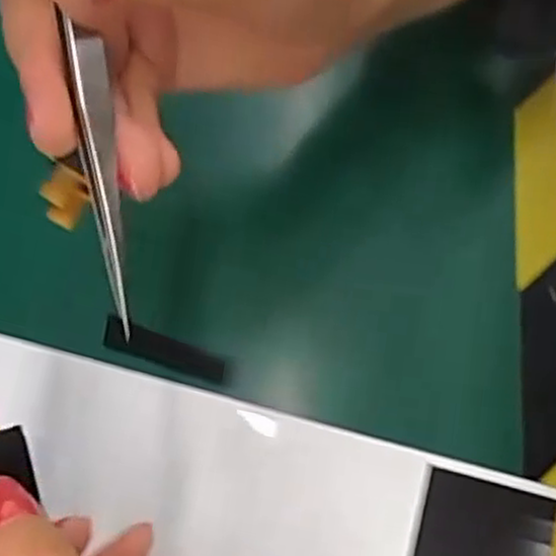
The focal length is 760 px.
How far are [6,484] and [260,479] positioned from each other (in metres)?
0.11

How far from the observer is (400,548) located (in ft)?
0.84

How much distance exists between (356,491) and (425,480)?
0.02 metres

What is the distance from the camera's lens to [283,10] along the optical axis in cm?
20.3

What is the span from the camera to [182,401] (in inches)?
10.68

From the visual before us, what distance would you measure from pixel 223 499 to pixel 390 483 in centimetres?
5.9

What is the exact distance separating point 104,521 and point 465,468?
127mm

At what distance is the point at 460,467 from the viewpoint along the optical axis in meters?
0.26

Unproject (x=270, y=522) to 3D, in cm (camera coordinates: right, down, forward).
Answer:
(-0.3, 8.5, 26.0)

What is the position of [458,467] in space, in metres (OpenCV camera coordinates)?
(0.062, 0.065, 0.260)

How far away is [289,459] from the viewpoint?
265 millimetres

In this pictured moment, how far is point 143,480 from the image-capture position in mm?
267

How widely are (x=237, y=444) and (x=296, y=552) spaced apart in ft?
0.14

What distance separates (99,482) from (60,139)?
0.14m

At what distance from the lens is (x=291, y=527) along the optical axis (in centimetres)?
25.9

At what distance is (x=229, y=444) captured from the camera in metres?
0.27

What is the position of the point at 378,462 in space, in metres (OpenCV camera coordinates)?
(0.035, 0.065, 0.263)

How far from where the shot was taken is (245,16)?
20.0 centimetres
